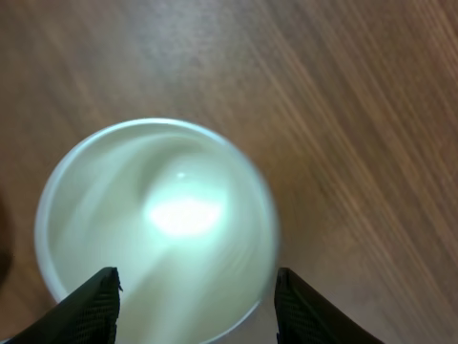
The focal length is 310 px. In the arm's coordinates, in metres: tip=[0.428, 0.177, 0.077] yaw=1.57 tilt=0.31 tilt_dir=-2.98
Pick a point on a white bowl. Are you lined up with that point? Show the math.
White bowl: at (156, 209)
Going straight down, the gripper lands at: (205, 210)
Offset right in the picture ≈ -0.028 m
Offset up in the picture ≈ 0.001 m
Picture right, in the arm's axes = (cos(yaw), sin(yaw)) = (cos(1.57), sin(1.57)) = (0.001, 1.000)
Picture up, in the arm's axes = (-sin(yaw), cos(yaw)) = (-1.000, 0.001)
Move = offset right × picture right + offset up × picture up = -0.028 × (0.001, 1.000) + 0.001 × (-1.000, 0.001) = (-0.001, -0.028) m
Goal = tip + move = (0.428, 0.177) + (-0.001, -0.028) = (0.427, 0.149) m
Distance to move = √((-0.001)² + (-0.028)²) = 0.028 m
Lined up (within 0.02 m)? 0.028 ≥ 0.02, so no
